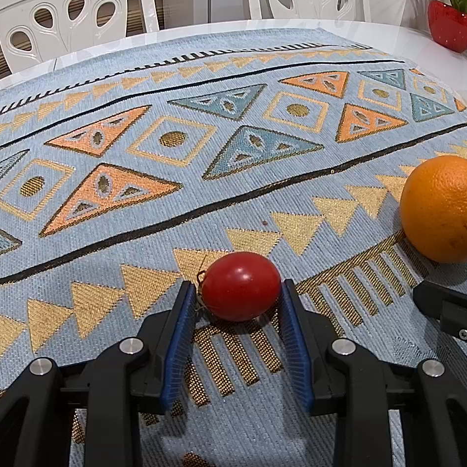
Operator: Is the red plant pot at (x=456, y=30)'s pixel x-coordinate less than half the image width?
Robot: no
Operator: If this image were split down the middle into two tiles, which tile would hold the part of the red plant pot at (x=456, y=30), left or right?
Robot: right
